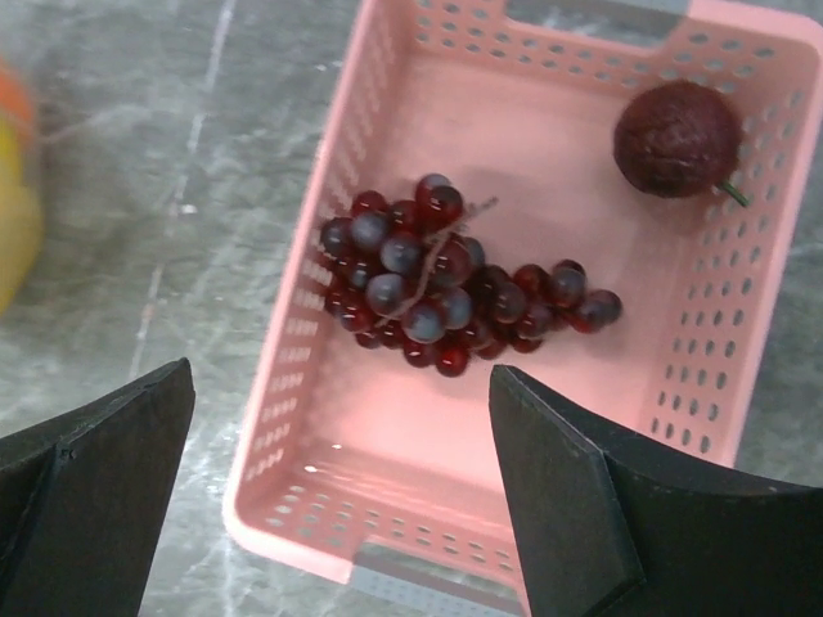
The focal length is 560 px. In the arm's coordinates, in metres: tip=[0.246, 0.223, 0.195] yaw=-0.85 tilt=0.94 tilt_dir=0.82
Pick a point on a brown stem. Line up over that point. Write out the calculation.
Brown stem: pixel (725, 185)
Going straight down, the gripper lands at: (393, 356)
Error right in the image ≈ 0.169 m
Error up in the image ≈ 0.087 m
Image right, in the arm's axes = (cos(yaw), sin(yaw)) = (cos(-0.85), sin(-0.85)) = (0.660, -0.751)
Image up, in the arm's axes = (-sin(yaw), cos(yaw)) = (0.751, 0.660)
Move = error right * image right + error up * image up = 0.169 * (0.660, -0.751) + 0.087 * (0.751, 0.660) = (0.177, -0.069) m
Target = tip + move = (0.246, 0.223) + (0.177, -0.069) = (0.423, 0.154) m
Distance to move = sqrt(0.177^2 + (-0.069)^2) = 0.190 m
Lined up before the move (within 0.02 m)? 0.190 >= 0.02, so no
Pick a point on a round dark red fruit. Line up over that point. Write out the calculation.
Round dark red fruit: pixel (679, 127)
Going straight down, the gripper lands at: (393, 356)
Error right in the image ≈ 0.146 m
Error up in the image ≈ 0.114 m
Image right, in the arm's axes = (cos(yaw), sin(yaw)) = (cos(-0.85), sin(-0.85)) = (0.660, -0.751)
Image up, in the arm's axes = (-sin(yaw), cos(yaw)) = (0.751, 0.660)
Move = error right * image right + error up * image up = 0.146 * (0.660, -0.751) + 0.114 * (0.751, 0.660) = (0.182, -0.034) m
Target = tip + move = (0.246, 0.223) + (0.182, -0.034) = (0.428, 0.189) m
Distance to move = sqrt(0.182^2 + (-0.034)^2) = 0.185 m
Lined up before the move (within 0.02 m)? 0.185 >= 0.02, so no
